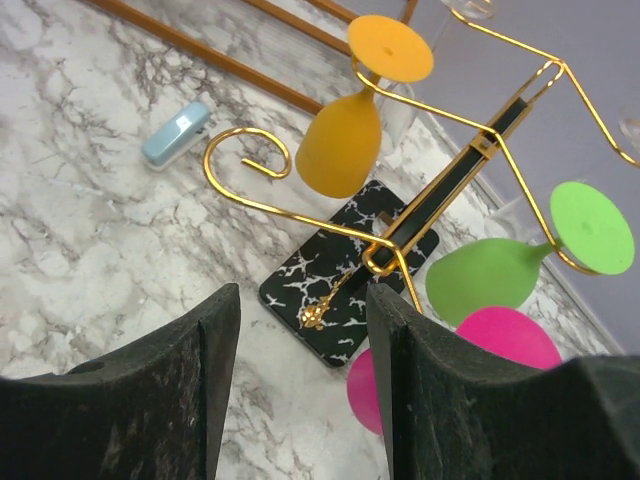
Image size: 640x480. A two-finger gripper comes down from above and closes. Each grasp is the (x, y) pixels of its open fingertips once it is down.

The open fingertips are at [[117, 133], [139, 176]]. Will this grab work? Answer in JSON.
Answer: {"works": false, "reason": "misses"}

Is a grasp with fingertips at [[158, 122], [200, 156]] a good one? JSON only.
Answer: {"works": true}

